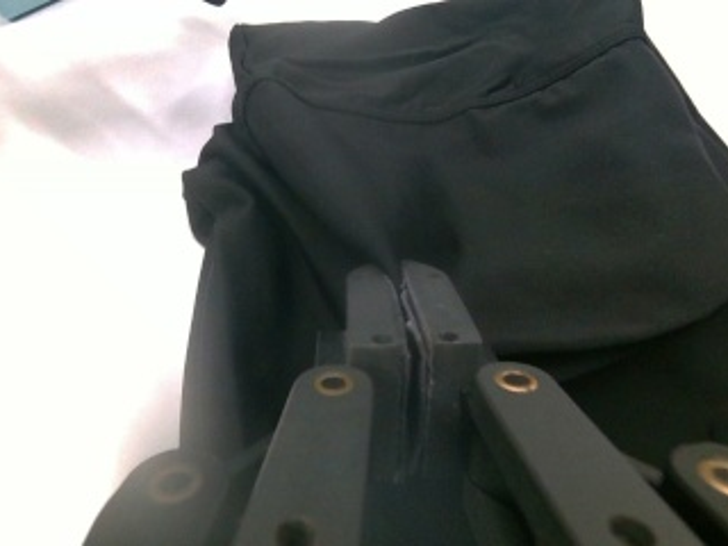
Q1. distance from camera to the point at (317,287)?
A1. around 0.162 meters

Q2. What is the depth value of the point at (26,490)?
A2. around 0.146 meters

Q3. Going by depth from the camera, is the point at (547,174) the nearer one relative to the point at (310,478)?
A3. no

